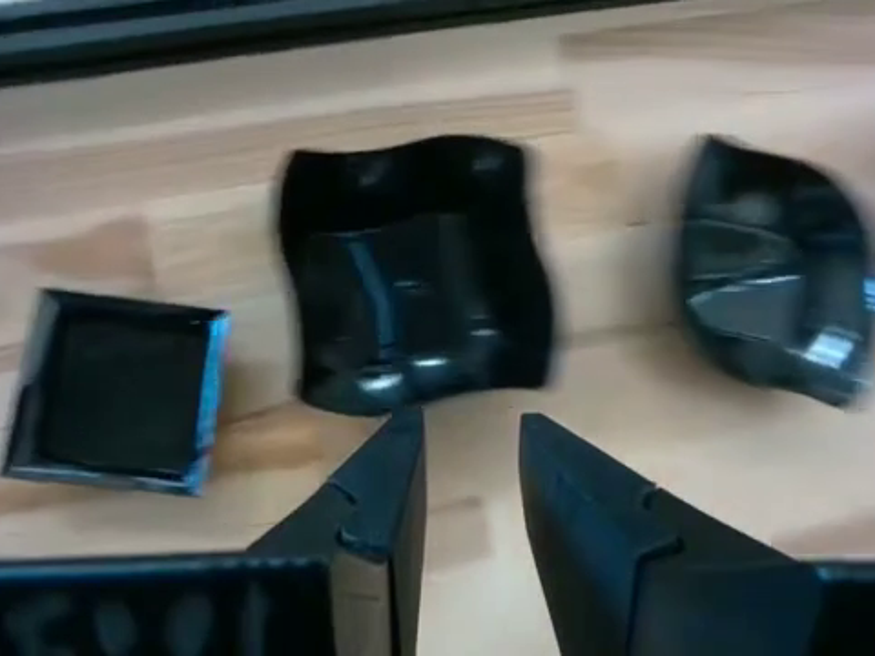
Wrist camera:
Reading the photo left to right like a line of English text, do you come to the shiny dark wavy dish at (782,292) after or before the photo's centre?
Answer: after
If this picture were projected onto a screen, which side would the square plate at (115,410) be on for the audience in front: left or right?
Answer: left
Pulling the shiny dark wavy dish at (782,292) to centre it in the picture: is the trailing edge its left or right side?
Answer: right
